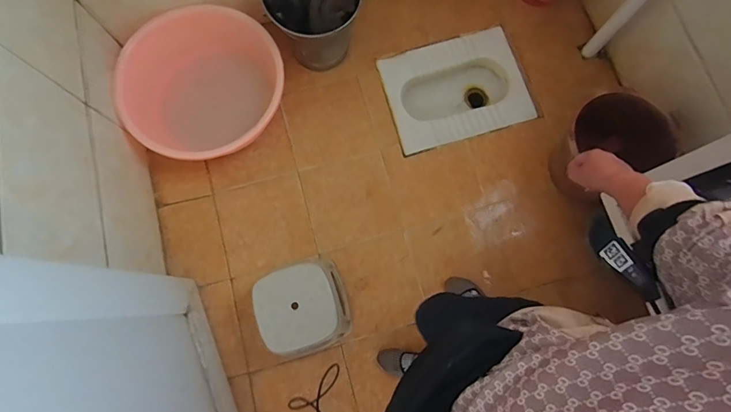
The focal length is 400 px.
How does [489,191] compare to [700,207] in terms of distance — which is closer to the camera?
[700,207]

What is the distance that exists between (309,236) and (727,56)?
129.1 centimetres

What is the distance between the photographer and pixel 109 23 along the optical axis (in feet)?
4.33

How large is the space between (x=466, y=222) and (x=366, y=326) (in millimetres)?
478

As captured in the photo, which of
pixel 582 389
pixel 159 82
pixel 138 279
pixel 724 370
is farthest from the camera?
pixel 159 82

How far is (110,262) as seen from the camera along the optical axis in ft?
3.32

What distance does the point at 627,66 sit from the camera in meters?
1.36

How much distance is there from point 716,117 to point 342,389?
53.69 inches

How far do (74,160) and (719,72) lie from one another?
1.72 m

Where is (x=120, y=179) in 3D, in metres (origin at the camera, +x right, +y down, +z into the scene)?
(-0.705, -0.076, 1.148)

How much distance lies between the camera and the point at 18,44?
90.4 cm

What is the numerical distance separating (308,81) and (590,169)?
109.5 cm

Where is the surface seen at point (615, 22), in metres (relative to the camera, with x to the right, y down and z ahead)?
(0.841, -0.615, 1.338)

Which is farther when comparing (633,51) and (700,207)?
(633,51)

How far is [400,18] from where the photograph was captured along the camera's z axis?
1.48 metres

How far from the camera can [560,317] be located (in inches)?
16.96

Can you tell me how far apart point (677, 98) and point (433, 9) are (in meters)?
0.85

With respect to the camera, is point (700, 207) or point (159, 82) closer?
point (700, 207)

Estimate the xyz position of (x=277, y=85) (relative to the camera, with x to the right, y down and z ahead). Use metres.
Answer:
(-0.297, -0.406, 1.339)

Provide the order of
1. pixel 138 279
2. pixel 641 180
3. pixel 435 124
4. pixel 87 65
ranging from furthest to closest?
pixel 435 124 > pixel 87 65 > pixel 138 279 > pixel 641 180

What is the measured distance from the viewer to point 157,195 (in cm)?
133.5

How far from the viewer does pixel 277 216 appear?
1.35 m

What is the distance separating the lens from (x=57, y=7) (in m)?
1.08
